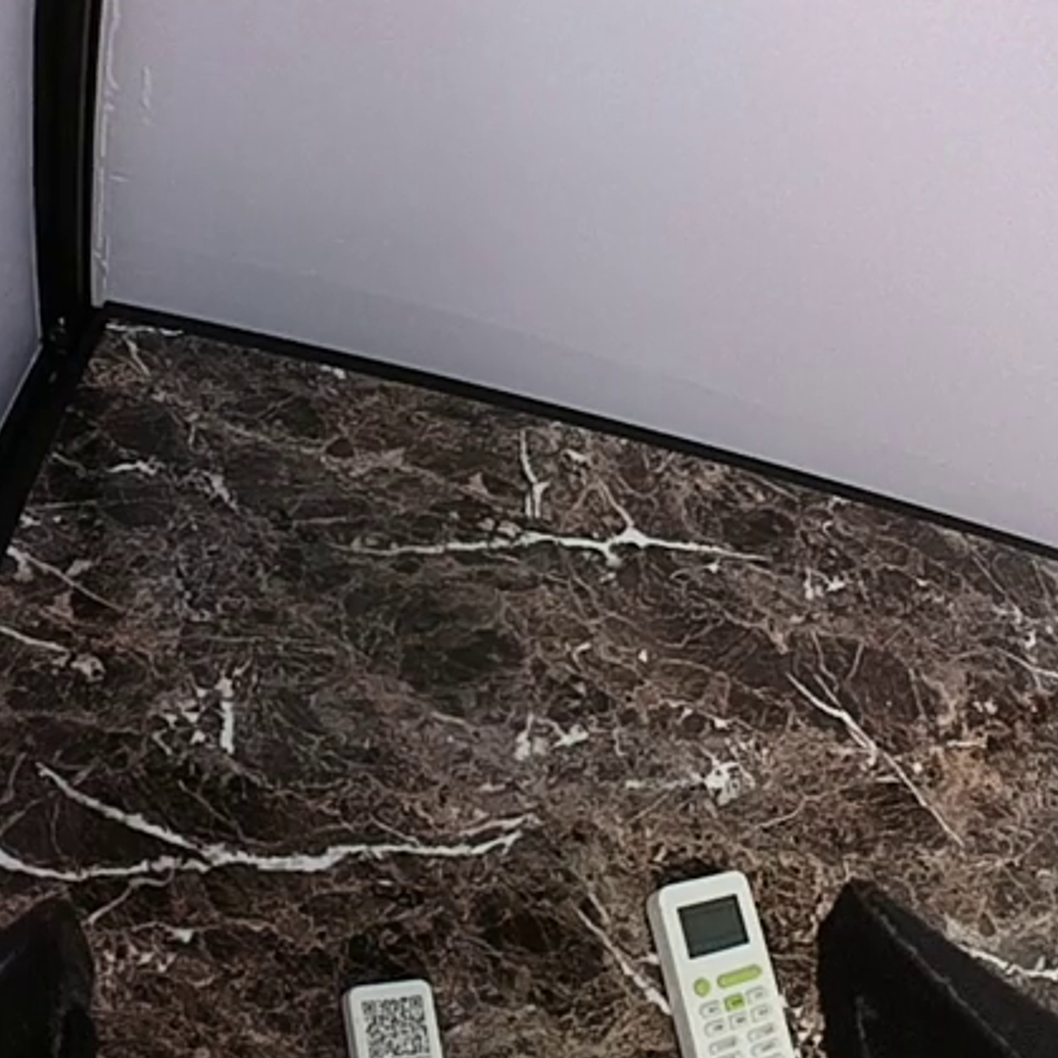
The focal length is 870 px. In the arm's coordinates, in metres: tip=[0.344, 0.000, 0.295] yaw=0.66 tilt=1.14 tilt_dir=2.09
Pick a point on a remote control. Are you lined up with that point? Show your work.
Remote control: pixel (725, 1001)
Where the gripper would land if lowered vertically: (252, 1054)
Error right in the image ≈ 0.216 m
Error up in the image ≈ 0.022 m
Image right, in the arm's axes = (cos(yaw), sin(yaw)) = (cos(0.66), sin(0.66)) = (0.790, 0.613)
Image up, in the arm's axes = (-sin(yaw), cos(yaw)) = (-0.613, 0.790)
Move = error right × image right + error up × image up = 0.216 × (0.790, 0.613) + 0.022 × (-0.613, 0.790) = (0.157, 0.150) m
Goal = tip + move = (0.344, 0.000) + (0.157, 0.150) = (0.501, 0.150) m
Distance to move = √(0.157² + 0.150²) = 0.217 m
Lined up (within 0.02 m)? 0.217 ≥ 0.02, so no
